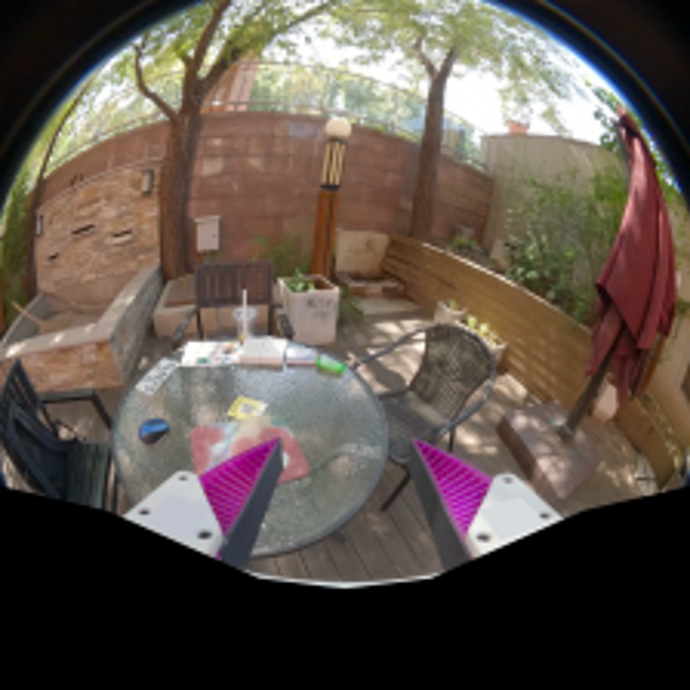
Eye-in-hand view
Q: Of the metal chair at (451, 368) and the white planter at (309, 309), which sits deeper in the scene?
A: The white planter.
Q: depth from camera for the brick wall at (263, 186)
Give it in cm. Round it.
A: 297 cm.
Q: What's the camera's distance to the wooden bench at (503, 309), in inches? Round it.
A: 93 in.
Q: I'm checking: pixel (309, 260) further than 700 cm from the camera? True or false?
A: False.
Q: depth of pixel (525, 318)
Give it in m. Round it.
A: 2.15 m.
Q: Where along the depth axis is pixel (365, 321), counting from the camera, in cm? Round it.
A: 295 cm.
